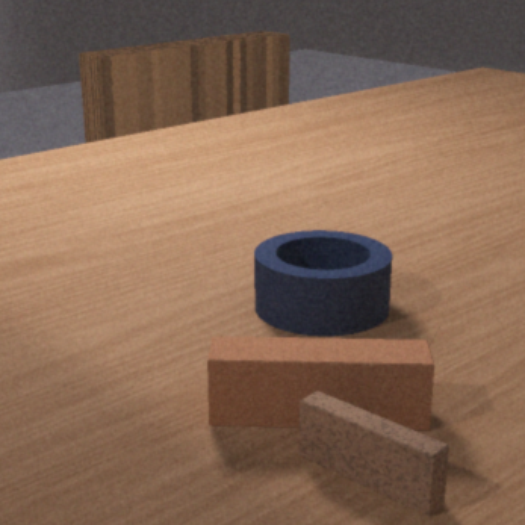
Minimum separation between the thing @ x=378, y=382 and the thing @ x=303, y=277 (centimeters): 10
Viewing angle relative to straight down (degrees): 69
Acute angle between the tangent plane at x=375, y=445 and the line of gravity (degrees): 0
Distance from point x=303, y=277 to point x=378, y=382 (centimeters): 15
